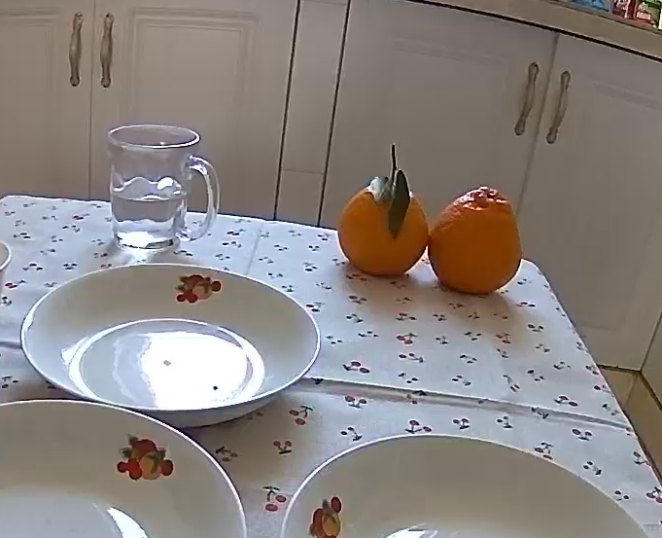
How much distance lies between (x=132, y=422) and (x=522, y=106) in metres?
1.15

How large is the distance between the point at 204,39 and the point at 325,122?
27.3 cm

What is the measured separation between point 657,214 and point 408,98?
561 mm

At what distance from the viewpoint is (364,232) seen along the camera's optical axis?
618 mm

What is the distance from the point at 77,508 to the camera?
31.4 centimetres

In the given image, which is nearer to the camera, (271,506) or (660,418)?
(271,506)

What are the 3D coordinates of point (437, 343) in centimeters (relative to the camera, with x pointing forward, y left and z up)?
(53.8, -8.0, -5.5)

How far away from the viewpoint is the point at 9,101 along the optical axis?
131.9cm

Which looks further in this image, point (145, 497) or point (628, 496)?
point (628, 496)

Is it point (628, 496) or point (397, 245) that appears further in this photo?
point (397, 245)

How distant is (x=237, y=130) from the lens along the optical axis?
1356mm

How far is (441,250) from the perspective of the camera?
0.63 m

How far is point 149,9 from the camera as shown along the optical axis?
1261mm

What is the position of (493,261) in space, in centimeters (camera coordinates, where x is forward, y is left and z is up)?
(61.5, -13.9, 1.0)

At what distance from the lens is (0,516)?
30.0 cm

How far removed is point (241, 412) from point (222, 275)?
0.520ft

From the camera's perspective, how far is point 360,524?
1.071ft

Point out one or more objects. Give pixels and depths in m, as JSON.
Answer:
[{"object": "cherry-print tablecloth", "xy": [430, 347], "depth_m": 0.531}]
